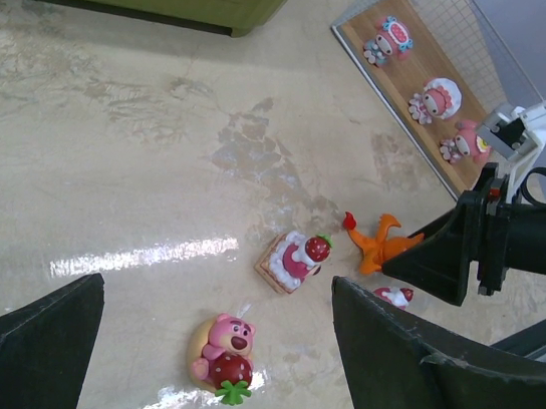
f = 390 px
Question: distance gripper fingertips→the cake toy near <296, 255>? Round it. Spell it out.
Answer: nineteen centimetres

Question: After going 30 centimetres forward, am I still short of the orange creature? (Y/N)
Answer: N

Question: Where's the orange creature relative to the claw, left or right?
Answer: right

